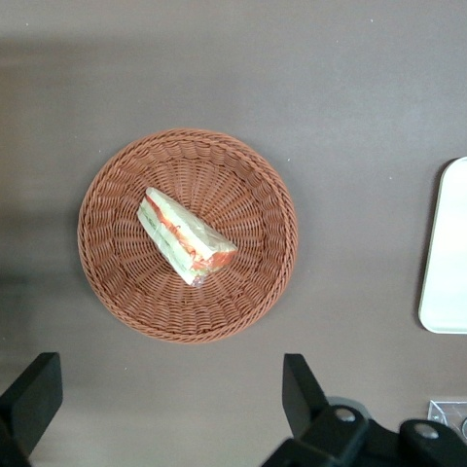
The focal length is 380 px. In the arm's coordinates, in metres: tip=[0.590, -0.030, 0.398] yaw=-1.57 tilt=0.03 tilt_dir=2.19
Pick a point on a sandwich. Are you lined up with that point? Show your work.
Sandwich: pixel (184, 237)
Where the gripper would land: (197, 237)
Gap right in the image ≈ -0.016 m
Gap up in the image ≈ -0.001 m
Image right, in the arm's axes = (cos(yaw), sin(yaw)) = (cos(-1.57), sin(-1.57)) = (0.001, -1.000)
Image up, in the arm's axes = (-sin(yaw), cos(yaw)) = (1.000, 0.001)
Move = gap right × image right + gap up × image up = -0.016 × (0.001, -1.000) + (-0.001) × (1.000, 0.001) = (-0.001, 0.016) m
Target = tip + move = (0.590, -0.030) + (-0.001, 0.016) = (0.589, -0.014) m
Distance to move = √((-0.001)² + 0.016²) = 0.016 m
Lined up (within 0.02 m)? 0.016 < 0.02, so yes
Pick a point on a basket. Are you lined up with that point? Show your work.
Basket: pixel (113, 283)
Where the gripper would land: (197, 237)
Gap right in the image ≈ -0.125 m
Gap up in the image ≈ -0.080 m
Image right, in the arm's axes = (cos(yaw), sin(yaw)) = (cos(-1.57), sin(-1.57)) = (0.001, -1.000)
Image up, in the arm's axes = (-sin(yaw), cos(yaw)) = (1.000, 0.001)
Move = gap right × image right + gap up × image up = -0.125 × (0.001, -1.000) + (-0.080) × (1.000, 0.001) = (-0.080, 0.125) m
Target = tip + move = (0.590, -0.030) + (-0.080, 0.125) = (0.510, 0.095) m
Distance to move = √((-0.080)² + 0.125²) = 0.148 m
Lined up (within 0.02 m)? 0.148 ≥ 0.02, so no
